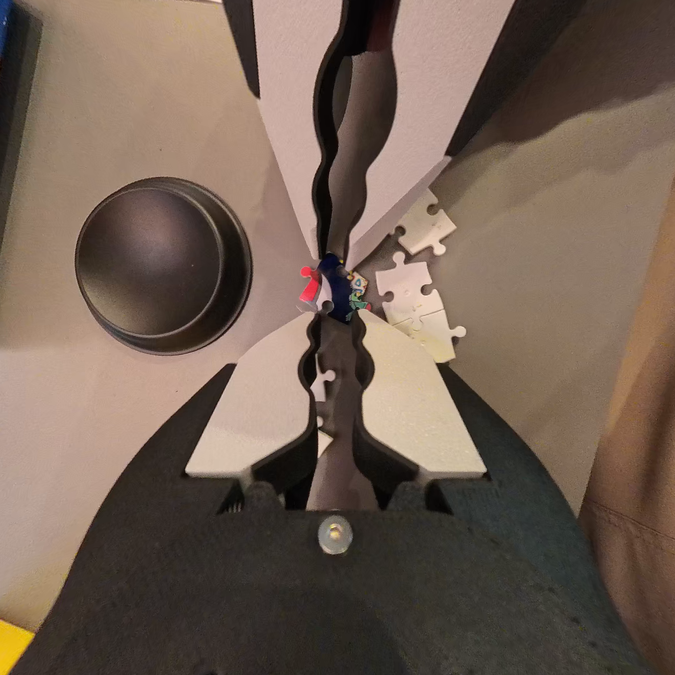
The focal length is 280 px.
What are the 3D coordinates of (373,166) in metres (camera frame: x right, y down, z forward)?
(0.012, -0.057, 0.094)

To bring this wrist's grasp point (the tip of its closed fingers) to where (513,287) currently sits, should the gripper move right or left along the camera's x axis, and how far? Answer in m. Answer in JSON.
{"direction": "right", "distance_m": 0.088}

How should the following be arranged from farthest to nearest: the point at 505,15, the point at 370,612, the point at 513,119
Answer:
the point at 513,119, the point at 505,15, the point at 370,612

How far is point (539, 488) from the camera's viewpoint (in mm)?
59

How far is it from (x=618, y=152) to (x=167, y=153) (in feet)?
0.732

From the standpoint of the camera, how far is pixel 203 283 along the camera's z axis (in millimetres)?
135

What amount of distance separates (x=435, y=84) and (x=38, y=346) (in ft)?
0.703

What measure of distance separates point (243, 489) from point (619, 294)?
7.26 inches

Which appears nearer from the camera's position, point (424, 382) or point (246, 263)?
point (424, 382)

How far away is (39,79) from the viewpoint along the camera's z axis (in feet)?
0.481

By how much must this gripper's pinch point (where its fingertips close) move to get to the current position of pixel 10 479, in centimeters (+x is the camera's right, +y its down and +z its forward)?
(-17.9, 8.8, 1.2)

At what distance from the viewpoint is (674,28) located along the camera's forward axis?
13.3cm

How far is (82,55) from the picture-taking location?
0.477 ft

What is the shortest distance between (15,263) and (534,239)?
0.269 meters

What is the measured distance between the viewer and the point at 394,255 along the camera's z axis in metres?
0.142

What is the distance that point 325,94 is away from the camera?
8.9 cm

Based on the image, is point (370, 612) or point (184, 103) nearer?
point (370, 612)

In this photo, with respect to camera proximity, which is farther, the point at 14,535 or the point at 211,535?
the point at 14,535

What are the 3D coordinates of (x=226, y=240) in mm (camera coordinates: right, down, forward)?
(-54, -47, 138)

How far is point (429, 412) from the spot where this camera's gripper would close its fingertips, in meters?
0.077

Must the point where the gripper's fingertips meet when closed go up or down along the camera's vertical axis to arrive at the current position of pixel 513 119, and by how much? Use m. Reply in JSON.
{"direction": "up", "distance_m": 0.096}

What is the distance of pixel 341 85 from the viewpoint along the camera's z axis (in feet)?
0.421

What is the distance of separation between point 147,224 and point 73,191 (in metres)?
0.054

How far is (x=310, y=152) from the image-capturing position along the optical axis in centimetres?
9.6

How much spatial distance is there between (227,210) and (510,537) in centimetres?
16.1

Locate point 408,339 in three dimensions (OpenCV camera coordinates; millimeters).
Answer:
(26, 1, 105)

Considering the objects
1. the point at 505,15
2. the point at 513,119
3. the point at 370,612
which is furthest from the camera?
the point at 513,119
